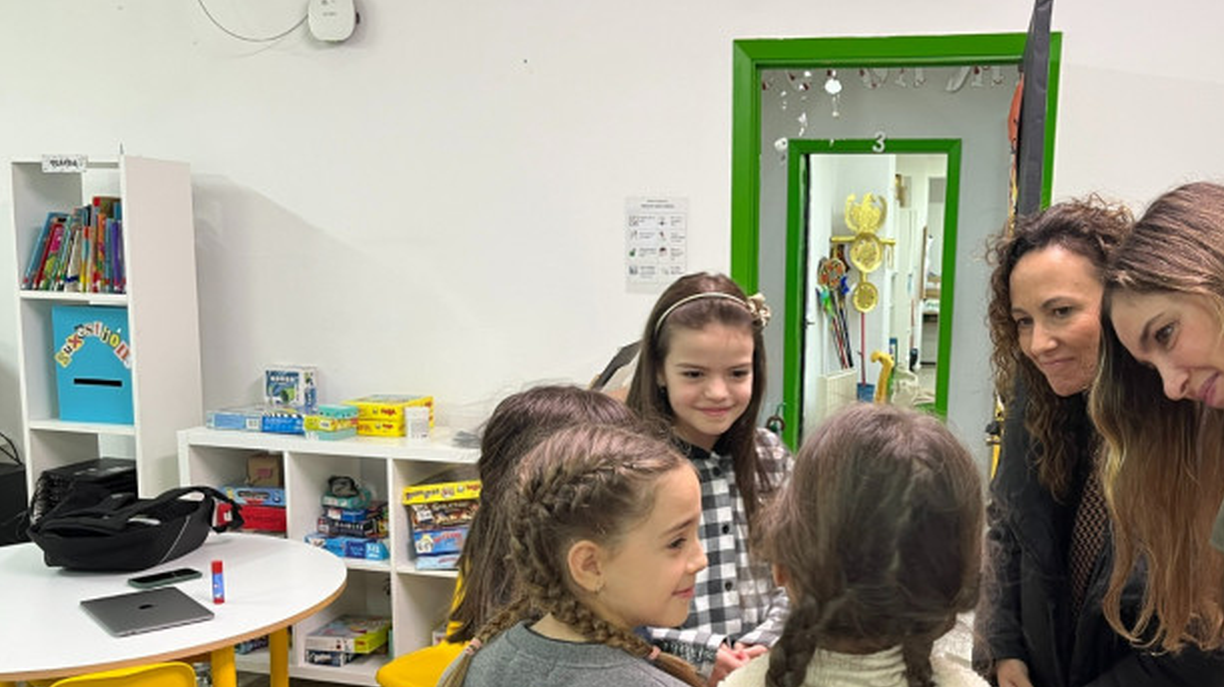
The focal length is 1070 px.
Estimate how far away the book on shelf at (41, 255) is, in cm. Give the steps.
Edges: (51, 213), (36, 289)
Real size: about 28.0 cm
Size in pixels = sqrt((51 - 36)^2 + (289 - 213)^2) = 77 px
Distance = focal length * real size / size in pixels = 1070 * 28.0 / 77 = 389.1 cm
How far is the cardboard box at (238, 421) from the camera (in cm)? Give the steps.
Edges: (205, 416), (263, 419)
Real size: about 20.2 cm
Size in pixels = sqrt((263 - 205)^2 + (419 - 416)^2) = 58 px
Distance = focal length * real size / size in pixels = 1070 * 20.2 / 58 = 372.7 cm
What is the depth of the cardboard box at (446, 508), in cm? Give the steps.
Edges: (402, 500), (479, 495)
Real size: about 25.6 cm
Size in pixels = sqrt((479 - 402)^2 + (500 - 495)^2) = 77 px
Distance = focal length * real size / size in pixels = 1070 * 25.6 / 77 = 355.7 cm
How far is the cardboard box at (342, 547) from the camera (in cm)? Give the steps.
Edges: (304, 540), (389, 546)
Real size: about 29.2 cm
Size in pixels = sqrt((389 - 304)^2 + (546 - 540)^2) = 85 px
Distance = focal length * real size / size in pixels = 1070 * 29.2 / 85 = 367.6 cm
